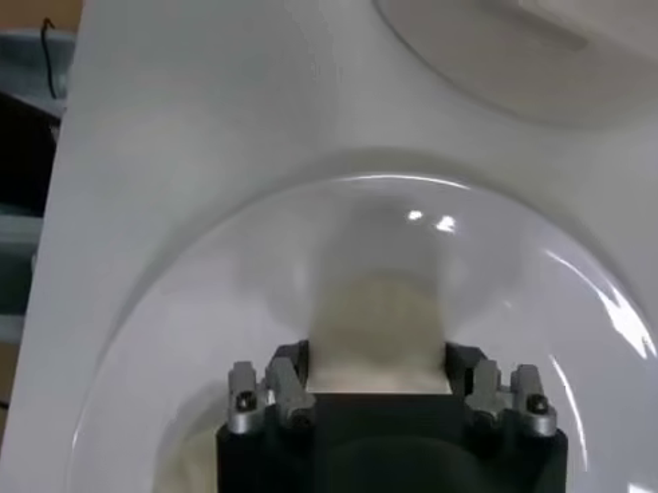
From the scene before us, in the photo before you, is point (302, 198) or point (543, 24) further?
point (543, 24)

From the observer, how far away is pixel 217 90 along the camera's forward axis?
275 millimetres

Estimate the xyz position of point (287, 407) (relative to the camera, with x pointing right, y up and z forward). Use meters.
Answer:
(-0.014, -0.056, 0.154)

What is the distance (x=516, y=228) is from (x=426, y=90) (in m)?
0.106

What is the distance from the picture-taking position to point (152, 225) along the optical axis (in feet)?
0.858

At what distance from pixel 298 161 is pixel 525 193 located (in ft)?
0.468

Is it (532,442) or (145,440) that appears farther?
(145,440)

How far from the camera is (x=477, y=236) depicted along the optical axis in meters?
0.241

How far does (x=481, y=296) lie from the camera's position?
0.806 feet

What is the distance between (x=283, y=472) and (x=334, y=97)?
21.7 centimetres

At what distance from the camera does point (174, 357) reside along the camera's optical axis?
23.3 centimetres

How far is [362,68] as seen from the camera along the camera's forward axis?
278mm

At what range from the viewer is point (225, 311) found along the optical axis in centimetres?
23.9

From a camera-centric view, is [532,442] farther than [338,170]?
No

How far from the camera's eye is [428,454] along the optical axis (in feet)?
0.434

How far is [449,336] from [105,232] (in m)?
0.207

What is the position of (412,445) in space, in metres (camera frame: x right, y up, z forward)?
(0.026, -0.063, 0.136)
